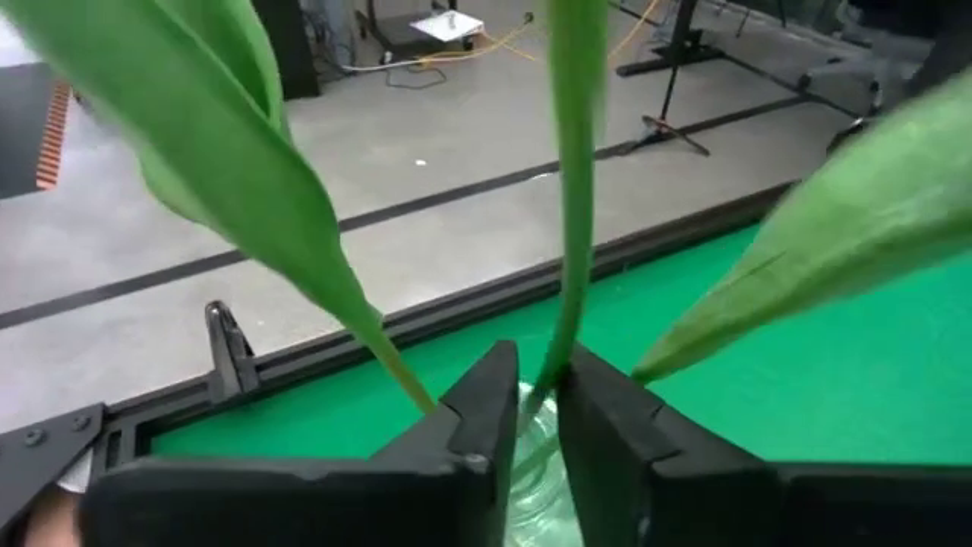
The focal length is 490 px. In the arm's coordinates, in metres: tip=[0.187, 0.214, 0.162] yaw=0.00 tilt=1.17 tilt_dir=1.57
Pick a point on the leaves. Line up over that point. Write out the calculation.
Leaves: at (245, 139)
Going straight down, the gripper lands: below the picture
Error right in the picture ≈ -0.045 m
Error up in the picture ≈ -0.004 m
Picture right, in the arm's axes = (cos(yaw), sin(yaw)) = (cos(0.00), sin(0.00)) = (1.000, 0.000)
Picture up, in the arm's axes = (-sin(yaw), cos(yaw)) = (0.000, 1.000)
Move = error right × picture right + error up × picture up = -0.045 × (1.000, 0.000) + (-0.004) × (0.000, 1.000) = (-0.045, -0.004) m
New position = tip + move = (0.187, 0.214) + (-0.045, -0.004) = (0.142, 0.210) m
Distance to move = √((-0.045)² + (-0.004)²) = 0.045 m
Lined up before moving (within 0.02 m)? 0.045 ≥ 0.02, so no
